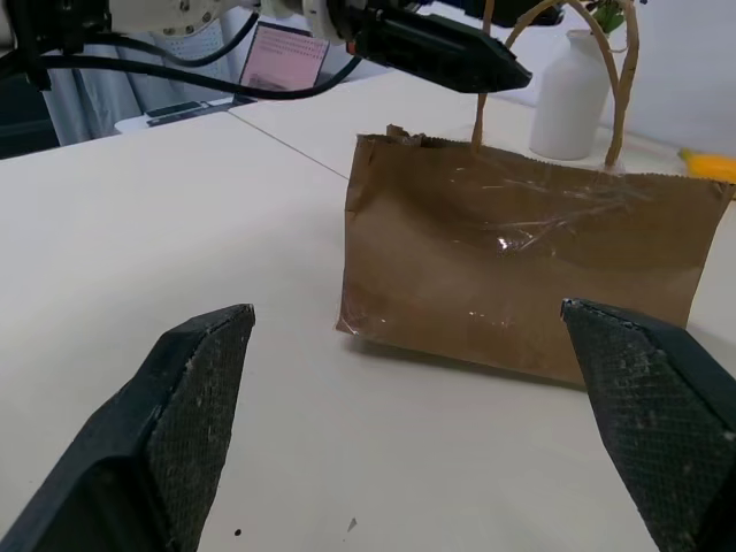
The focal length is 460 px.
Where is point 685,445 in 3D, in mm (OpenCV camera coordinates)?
(47, 25, 64)

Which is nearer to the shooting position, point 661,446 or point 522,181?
point 661,446

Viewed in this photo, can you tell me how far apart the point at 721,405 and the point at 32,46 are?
10.98 inches

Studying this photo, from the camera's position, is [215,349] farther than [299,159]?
No

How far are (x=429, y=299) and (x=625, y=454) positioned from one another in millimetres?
198

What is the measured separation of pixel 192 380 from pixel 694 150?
2.378 ft

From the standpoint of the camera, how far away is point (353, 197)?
27.6 cm

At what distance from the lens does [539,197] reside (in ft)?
0.82

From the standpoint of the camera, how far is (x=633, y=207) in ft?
0.79

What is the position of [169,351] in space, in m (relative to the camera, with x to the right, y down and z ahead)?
(-0.031, 0.013, 0.074)

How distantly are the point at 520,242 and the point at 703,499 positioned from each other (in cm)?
20.8

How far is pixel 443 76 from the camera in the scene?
23.7 cm

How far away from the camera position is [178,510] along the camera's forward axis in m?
0.07

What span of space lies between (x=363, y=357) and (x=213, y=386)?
229mm

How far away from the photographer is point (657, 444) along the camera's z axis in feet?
0.23

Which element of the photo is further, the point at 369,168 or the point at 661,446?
the point at 369,168

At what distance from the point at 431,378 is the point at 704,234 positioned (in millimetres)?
170

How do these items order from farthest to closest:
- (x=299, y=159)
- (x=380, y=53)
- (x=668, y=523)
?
(x=299, y=159)
(x=380, y=53)
(x=668, y=523)

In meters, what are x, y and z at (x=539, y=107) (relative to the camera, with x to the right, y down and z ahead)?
(0.229, -0.211, 0.570)

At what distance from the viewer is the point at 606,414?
8.4 centimetres

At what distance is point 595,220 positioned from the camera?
246mm

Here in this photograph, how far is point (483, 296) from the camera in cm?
26.7

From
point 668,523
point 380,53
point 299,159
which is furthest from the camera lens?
point 299,159
